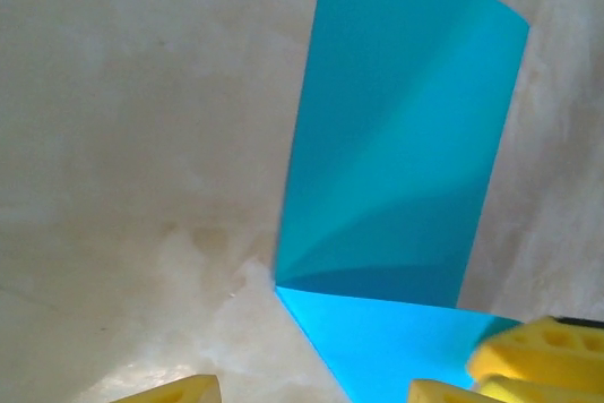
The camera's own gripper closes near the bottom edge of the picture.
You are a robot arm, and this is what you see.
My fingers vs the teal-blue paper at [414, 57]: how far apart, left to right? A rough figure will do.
3 cm to the right

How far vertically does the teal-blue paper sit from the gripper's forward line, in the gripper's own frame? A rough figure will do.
6 cm up

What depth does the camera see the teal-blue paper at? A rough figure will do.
~13 cm

